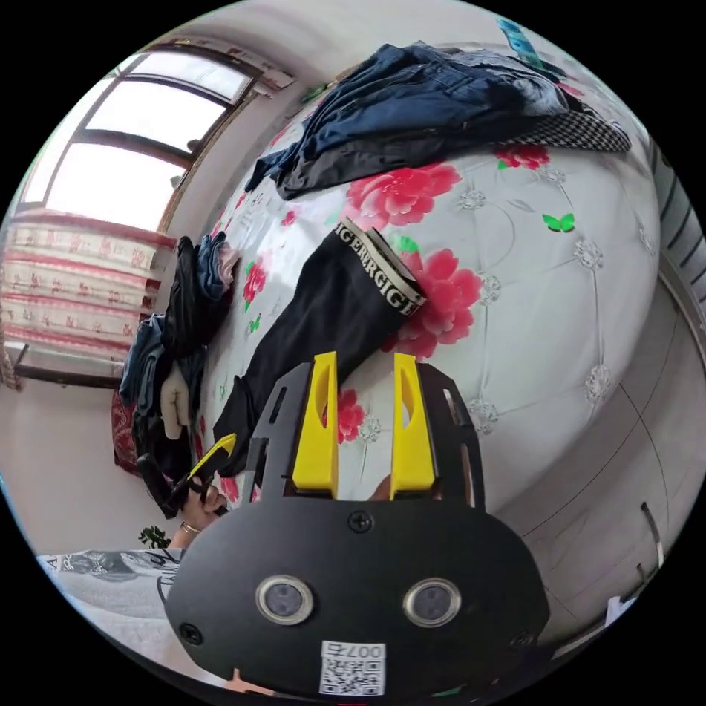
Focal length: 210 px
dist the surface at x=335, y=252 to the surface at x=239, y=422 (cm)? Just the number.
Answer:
43.0
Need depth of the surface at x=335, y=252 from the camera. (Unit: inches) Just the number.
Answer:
11.5
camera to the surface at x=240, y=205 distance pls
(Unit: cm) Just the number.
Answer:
94.0
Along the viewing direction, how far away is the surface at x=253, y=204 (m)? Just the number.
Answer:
0.764
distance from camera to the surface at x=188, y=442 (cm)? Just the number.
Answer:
97.7
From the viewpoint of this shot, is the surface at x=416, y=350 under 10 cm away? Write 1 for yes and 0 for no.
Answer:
0
